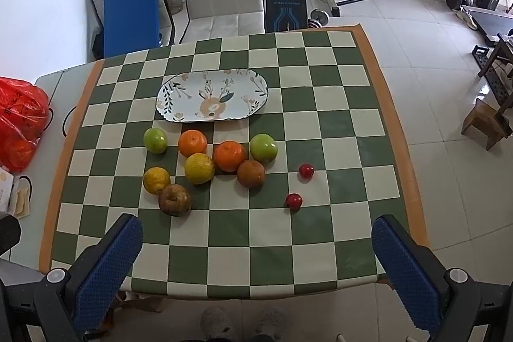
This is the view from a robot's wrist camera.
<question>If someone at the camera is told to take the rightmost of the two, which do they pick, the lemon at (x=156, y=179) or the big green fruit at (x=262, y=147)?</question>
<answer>the big green fruit</answer>
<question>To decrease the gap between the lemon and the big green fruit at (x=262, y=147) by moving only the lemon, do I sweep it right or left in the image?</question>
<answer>right</answer>
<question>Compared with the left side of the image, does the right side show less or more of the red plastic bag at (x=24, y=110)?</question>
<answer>less</answer>
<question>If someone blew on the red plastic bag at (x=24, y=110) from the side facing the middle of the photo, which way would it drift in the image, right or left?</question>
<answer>left</answer>
